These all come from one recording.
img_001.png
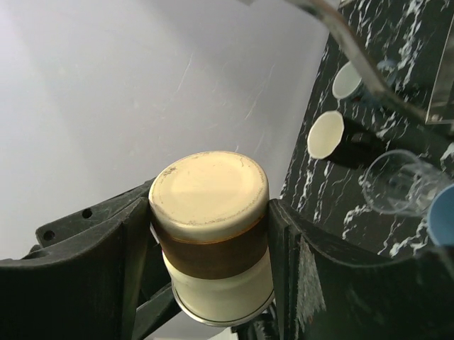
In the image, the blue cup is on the right.
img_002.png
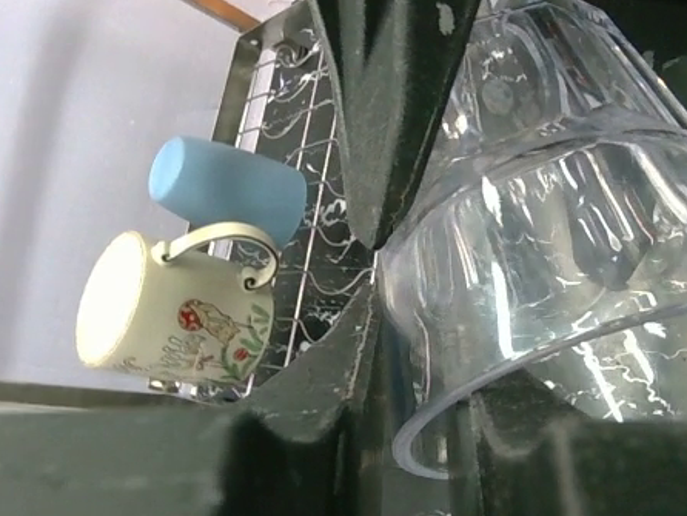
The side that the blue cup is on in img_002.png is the left.
